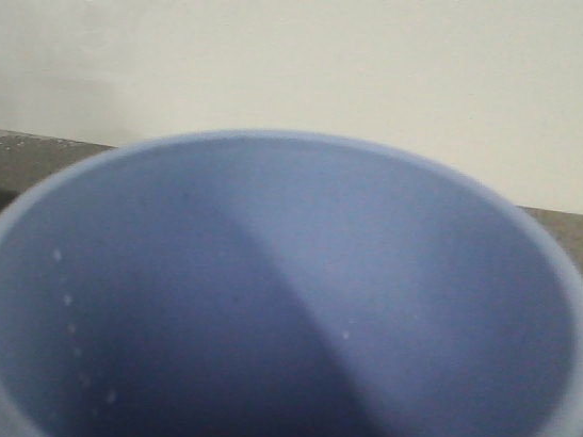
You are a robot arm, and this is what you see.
1. In a straight line, how far is the pale blue cup from the fingertips?
1.8 centimetres.
